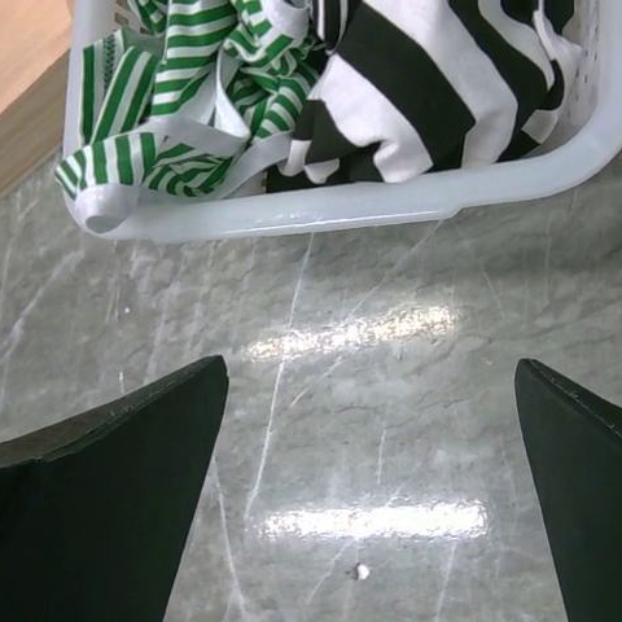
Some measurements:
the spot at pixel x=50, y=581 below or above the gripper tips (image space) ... Below
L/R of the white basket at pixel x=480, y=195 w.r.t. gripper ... Right
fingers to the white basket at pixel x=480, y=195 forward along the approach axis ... 0.062 meters
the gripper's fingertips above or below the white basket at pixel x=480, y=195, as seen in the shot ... Below
